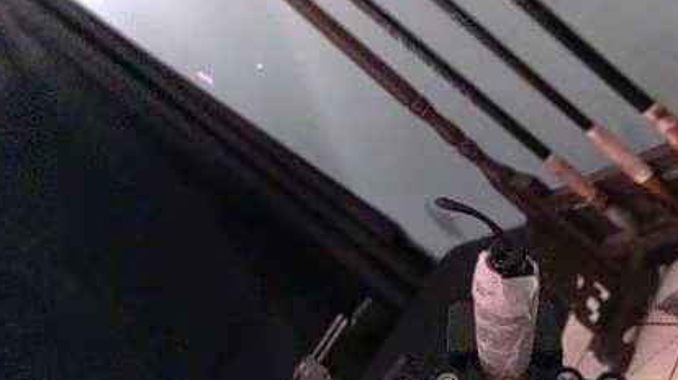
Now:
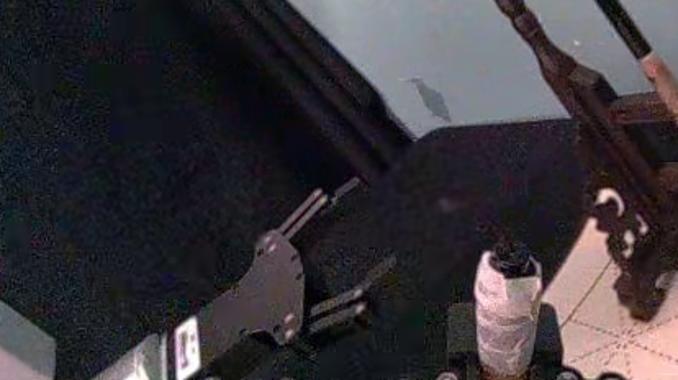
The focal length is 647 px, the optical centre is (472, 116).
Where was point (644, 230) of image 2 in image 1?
[605, 295]
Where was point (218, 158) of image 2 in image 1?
[262, 312]
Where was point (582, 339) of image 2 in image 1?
out of view
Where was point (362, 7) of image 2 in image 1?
[366, 152]
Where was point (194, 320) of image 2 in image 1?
out of view
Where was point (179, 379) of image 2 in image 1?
out of view
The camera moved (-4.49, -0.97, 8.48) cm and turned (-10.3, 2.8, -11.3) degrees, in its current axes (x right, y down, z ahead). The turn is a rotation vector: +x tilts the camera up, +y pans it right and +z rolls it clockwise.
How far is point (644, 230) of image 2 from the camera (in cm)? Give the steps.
Match in image 1: (605, 295)
Lens distortion: small
Without the rotation = (605, 295) rotated by (10.3, -2.8, 11.3) degrees = (544, 193)
Parallax in x = 544 - 644 = -100 px
Pixels from centre = 544 - 472 = 72 px
Depth = (focal length · move right - pixels from centre · move ahead) / parallax = (647 · (-4.49) - 72 · 8.48) / (-100) = (-2905.03 - 610.56) / (-100) = -3515.59 / (-100) = 35.2 cm
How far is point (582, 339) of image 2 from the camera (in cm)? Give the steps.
Match in image 1: out of view, so can't triangulate
Depth ≈ 36.7 cm
